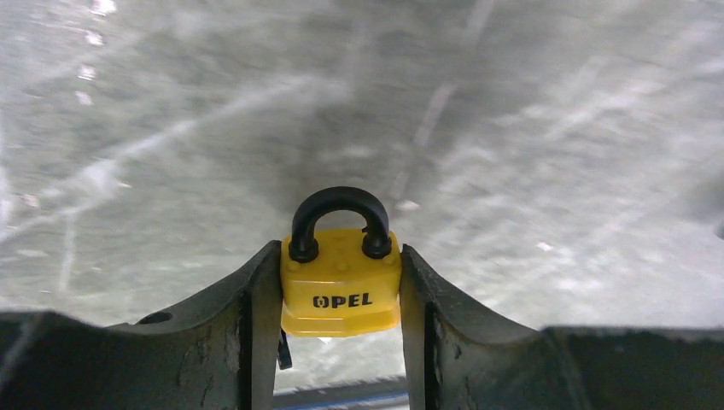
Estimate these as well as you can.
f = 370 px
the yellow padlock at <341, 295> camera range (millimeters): 132
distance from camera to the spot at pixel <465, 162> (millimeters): 158
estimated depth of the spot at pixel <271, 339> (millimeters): 111
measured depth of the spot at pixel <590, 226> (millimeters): 222
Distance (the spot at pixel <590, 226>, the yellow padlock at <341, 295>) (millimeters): 172
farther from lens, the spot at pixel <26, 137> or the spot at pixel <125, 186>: spot at pixel <125, 186>
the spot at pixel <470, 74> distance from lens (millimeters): 126
